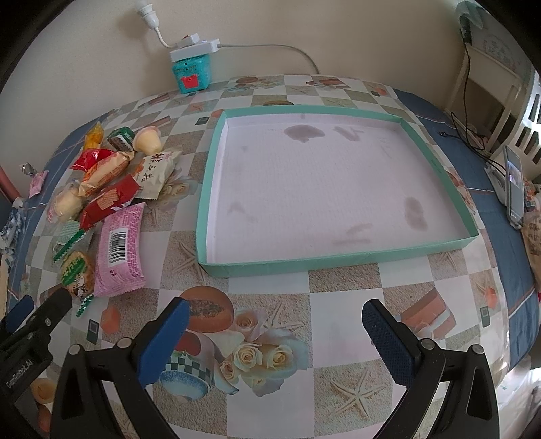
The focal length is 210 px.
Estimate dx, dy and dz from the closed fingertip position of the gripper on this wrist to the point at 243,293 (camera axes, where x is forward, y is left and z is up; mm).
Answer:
(35, 26, -9)

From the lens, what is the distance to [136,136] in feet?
0.746

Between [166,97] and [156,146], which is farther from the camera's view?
[166,97]

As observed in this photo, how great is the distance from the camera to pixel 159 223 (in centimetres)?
19.9

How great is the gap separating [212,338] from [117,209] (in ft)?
0.540

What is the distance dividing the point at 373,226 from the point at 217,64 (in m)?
0.521

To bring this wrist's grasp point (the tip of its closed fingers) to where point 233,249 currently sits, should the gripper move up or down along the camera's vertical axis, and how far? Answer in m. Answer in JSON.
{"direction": "up", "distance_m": 0.027}

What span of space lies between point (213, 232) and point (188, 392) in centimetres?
14.5

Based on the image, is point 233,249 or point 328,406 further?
point 233,249

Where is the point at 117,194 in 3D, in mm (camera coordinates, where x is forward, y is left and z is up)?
(167, 161, 45)

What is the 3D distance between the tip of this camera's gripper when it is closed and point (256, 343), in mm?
49

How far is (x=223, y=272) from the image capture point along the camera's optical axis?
153 millimetres

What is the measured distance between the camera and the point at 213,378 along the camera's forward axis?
129 mm

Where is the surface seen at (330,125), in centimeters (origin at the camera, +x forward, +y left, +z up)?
(27.4, -8.6, 17.1)

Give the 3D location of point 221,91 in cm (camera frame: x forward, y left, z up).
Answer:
(36.0, 11.4, 31.9)

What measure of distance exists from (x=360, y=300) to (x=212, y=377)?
13.5cm

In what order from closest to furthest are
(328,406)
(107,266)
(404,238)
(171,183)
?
(328,406) → (107,266) → (404,238) → (171,183)

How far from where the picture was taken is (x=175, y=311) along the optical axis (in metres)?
0.087

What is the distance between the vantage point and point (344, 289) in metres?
0.164

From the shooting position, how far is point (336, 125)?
274 mm

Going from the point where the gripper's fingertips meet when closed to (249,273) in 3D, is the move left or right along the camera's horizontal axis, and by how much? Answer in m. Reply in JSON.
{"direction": "left", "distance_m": 0.020}

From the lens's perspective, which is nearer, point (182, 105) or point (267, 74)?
point (182, 105)

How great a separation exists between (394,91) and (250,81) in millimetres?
364

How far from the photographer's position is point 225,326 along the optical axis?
0.151m

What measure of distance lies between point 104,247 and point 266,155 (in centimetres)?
20.5

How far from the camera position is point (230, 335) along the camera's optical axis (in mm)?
147

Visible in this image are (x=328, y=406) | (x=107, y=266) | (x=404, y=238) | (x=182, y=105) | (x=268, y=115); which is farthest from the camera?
(x=182, y=105)
